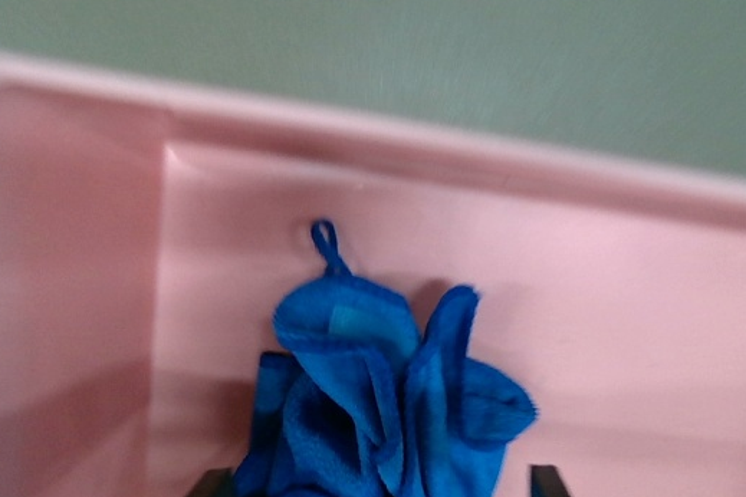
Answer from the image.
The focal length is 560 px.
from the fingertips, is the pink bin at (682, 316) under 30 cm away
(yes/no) Yes.
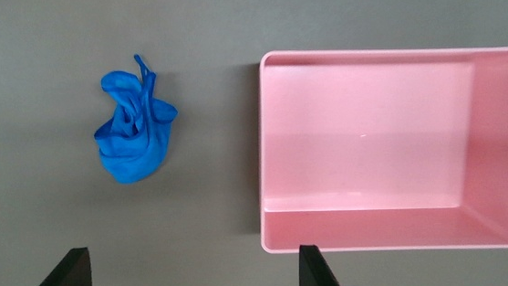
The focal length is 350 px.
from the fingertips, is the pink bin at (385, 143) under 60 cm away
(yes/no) Yes.
